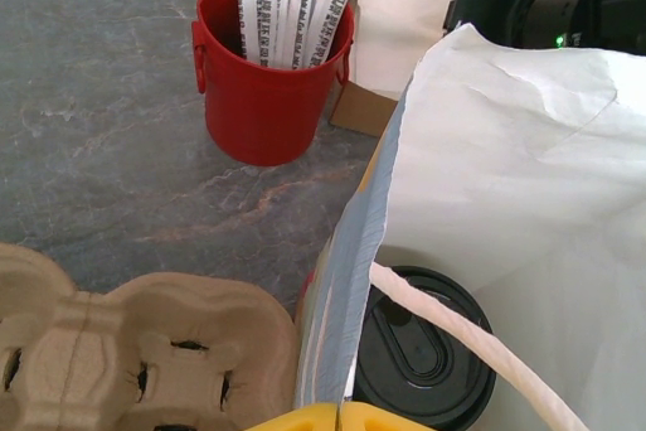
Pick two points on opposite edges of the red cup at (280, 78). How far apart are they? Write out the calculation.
Physical span ≈ 9.6 cm
Opposite edges: (193, 49), (329, 95)
Span in pixels = sqrt((329 - 193)^2 + (95 - 49)^2) = 144 px
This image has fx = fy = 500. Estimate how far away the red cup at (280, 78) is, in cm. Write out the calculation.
Depth = focal length * physical span / span in pixels = 500 * 9.6 / 144 = 33.3 cm
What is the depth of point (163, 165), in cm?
37.8
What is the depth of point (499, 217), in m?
0.226
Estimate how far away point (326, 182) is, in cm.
40.5
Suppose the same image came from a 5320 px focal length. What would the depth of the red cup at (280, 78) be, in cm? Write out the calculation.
Depth = focal length * physical span / span in pixels = 5320 * 9.6 / 144 = 354.7 cm
